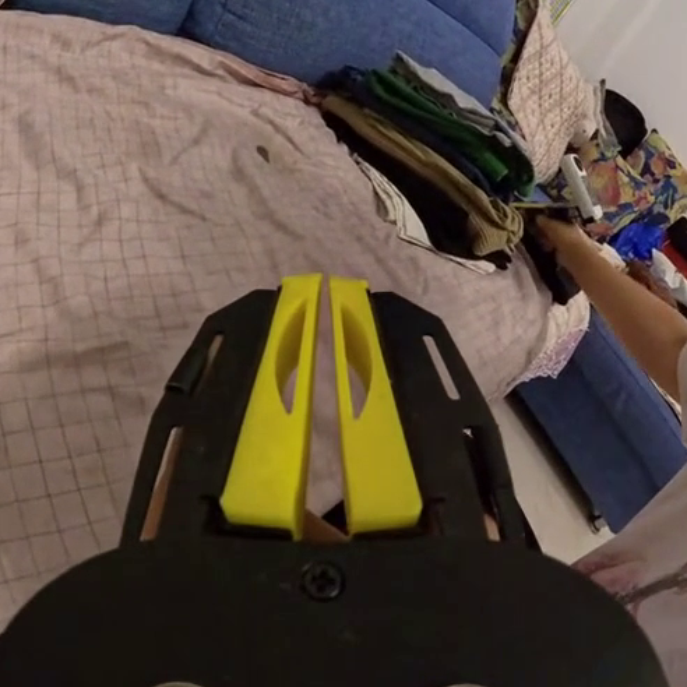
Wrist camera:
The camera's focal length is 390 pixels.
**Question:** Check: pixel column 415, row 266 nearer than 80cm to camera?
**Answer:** No.

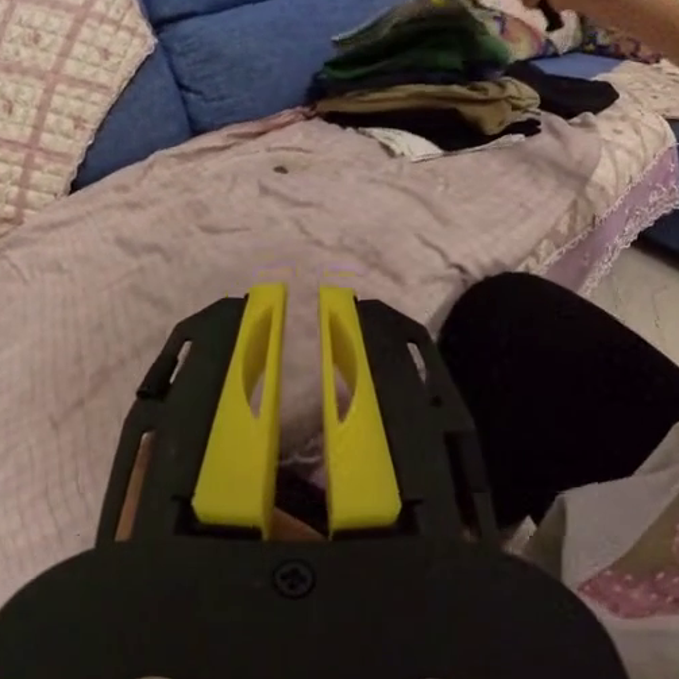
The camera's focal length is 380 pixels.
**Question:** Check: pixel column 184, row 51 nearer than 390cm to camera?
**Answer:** Yes.

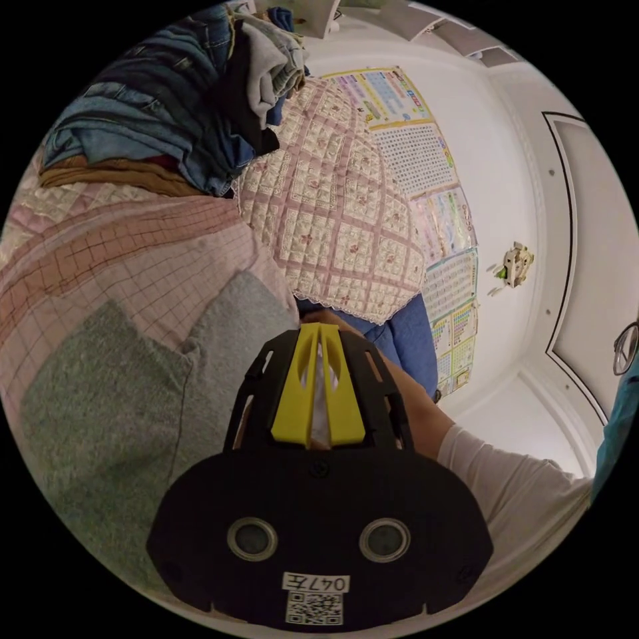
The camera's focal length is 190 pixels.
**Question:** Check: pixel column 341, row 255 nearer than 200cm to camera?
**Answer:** Yes.

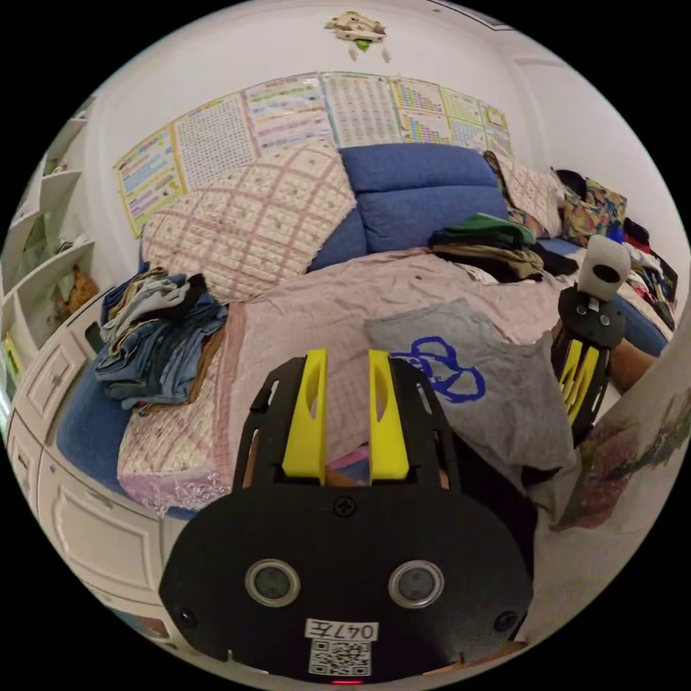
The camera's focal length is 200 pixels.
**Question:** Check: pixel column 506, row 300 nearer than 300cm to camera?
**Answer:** Yes.

